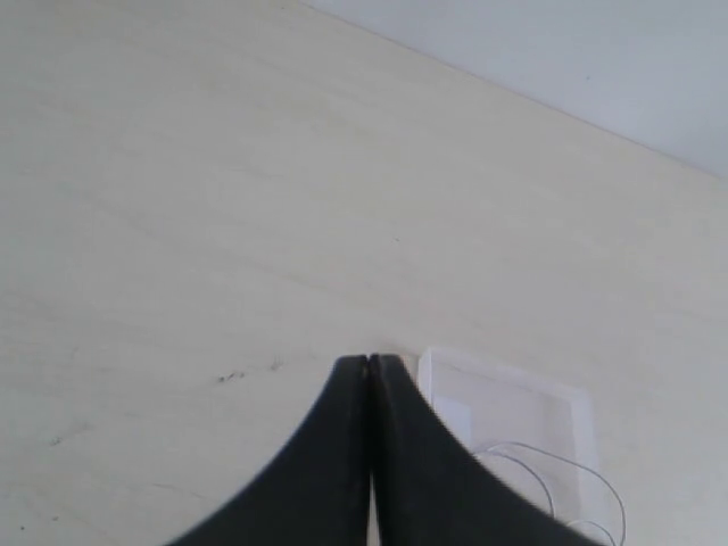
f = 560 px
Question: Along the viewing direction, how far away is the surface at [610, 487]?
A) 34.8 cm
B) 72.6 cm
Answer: A)

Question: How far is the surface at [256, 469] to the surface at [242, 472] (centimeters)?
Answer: 0.7 cm

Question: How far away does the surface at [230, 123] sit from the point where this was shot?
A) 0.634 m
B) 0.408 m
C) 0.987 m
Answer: B)

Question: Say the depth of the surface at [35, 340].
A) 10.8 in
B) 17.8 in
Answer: A)

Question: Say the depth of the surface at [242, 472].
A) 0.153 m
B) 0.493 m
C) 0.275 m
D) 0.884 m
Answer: C)

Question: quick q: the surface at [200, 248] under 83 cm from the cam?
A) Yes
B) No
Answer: A)

